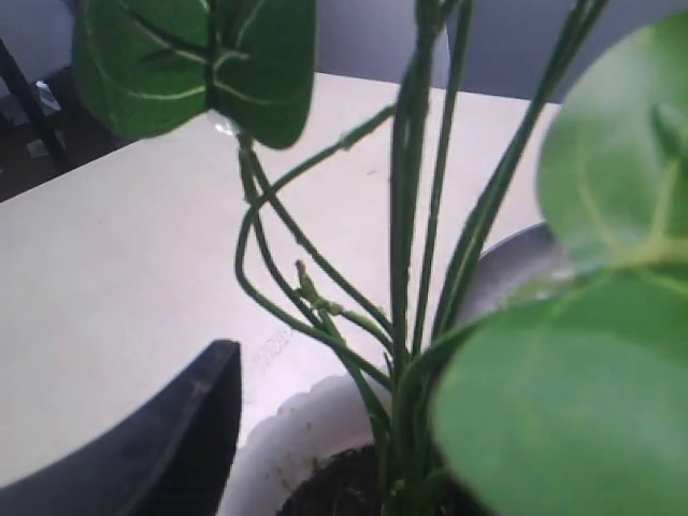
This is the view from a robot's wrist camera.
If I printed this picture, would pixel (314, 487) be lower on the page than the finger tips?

yes

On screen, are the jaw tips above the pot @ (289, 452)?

yes

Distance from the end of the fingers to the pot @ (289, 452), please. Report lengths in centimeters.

8.7

